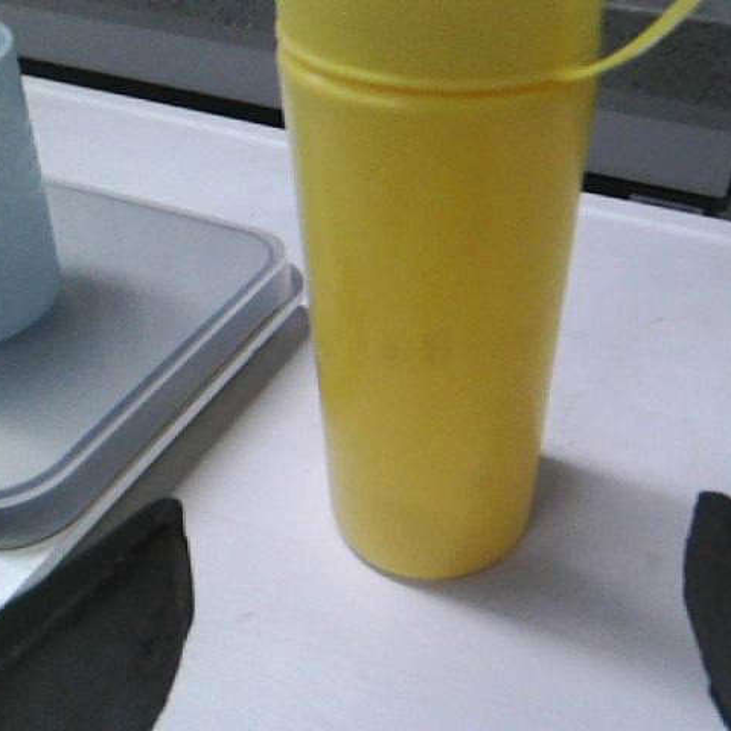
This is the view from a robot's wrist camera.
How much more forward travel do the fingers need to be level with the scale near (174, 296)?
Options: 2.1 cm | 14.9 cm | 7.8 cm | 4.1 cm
14.9 cm
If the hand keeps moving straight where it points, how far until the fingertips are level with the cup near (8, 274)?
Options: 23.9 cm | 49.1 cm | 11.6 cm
11.6 cm
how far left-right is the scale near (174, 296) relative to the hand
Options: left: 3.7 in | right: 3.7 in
left: 3.7 in
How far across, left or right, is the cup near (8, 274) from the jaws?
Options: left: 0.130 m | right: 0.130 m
left: 0.130 m
